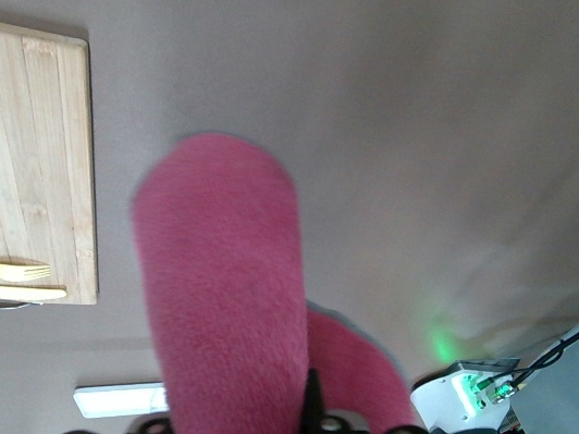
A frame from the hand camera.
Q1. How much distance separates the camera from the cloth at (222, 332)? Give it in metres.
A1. Roughly 0.126 m from the viewpoint.

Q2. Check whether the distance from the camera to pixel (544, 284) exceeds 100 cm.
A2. No.

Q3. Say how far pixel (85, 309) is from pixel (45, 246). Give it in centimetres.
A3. Approximately 13.2 cm.

